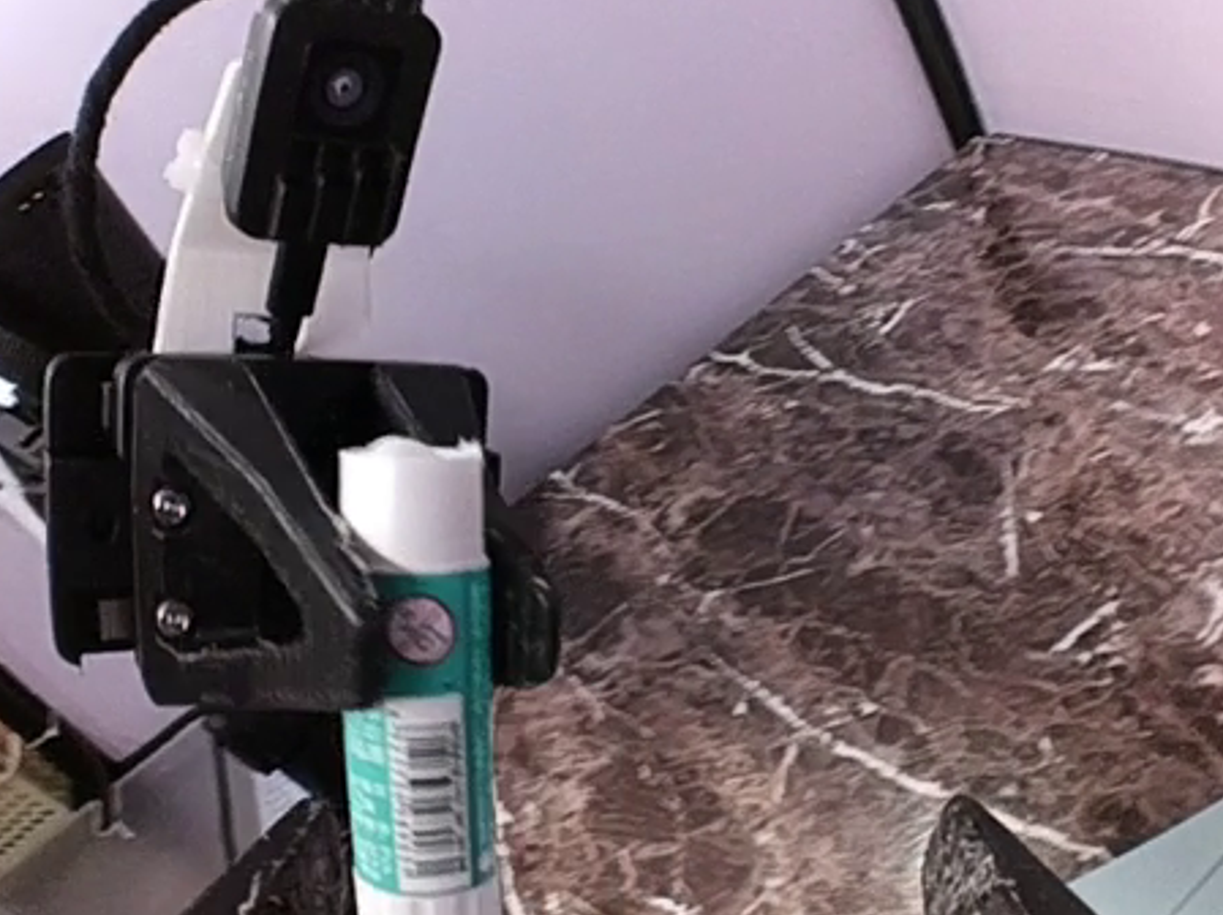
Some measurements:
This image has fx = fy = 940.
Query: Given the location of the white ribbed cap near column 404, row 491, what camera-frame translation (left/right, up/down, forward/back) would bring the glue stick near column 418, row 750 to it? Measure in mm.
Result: 1 mm left, 37 mm up and 2 mm forward
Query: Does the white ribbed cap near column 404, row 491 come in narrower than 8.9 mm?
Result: No
